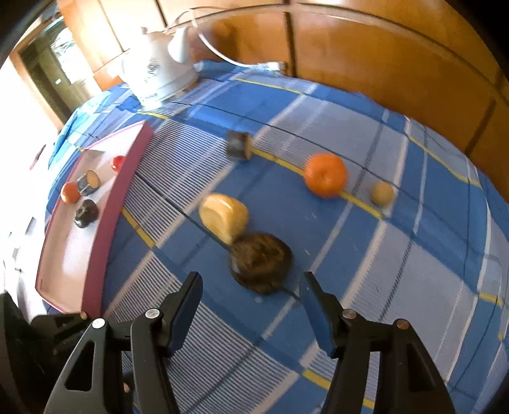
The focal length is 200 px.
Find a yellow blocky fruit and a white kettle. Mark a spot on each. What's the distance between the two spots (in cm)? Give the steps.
Yellow blocky fruit: at (223, 214), depth ~ 15.7 cm
White kettle: at (156, 68), depth ~ 25.5 cm
Gap across the image ~ 33.0 cm
Depth gap = 25.5 - 15.7 = 9.8 cm
Total distance = sqrt(gap across the image**2 + depth gap**2) = sqrt(33.0**2 + 9.8**2) = 34.4 cm
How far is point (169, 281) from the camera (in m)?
0.167
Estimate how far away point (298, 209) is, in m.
0.182
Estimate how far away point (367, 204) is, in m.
0.171
